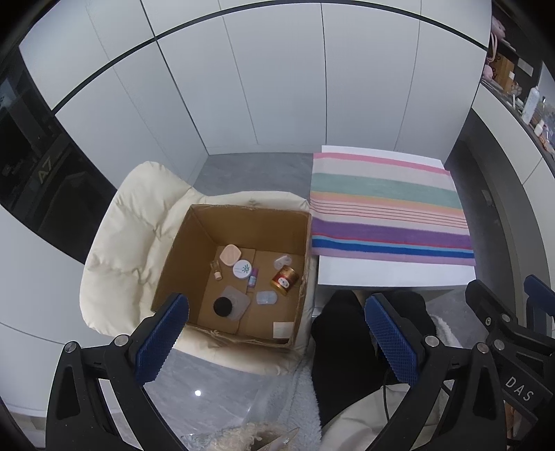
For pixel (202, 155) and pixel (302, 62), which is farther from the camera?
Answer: pixel (202, 155)
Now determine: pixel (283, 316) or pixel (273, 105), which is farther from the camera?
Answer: pixel (273, 105)
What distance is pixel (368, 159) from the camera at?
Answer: 71.9 centimetres
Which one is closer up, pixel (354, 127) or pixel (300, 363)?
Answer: pixel (300, 363)
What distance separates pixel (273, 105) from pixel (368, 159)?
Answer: 71.4 centimetres
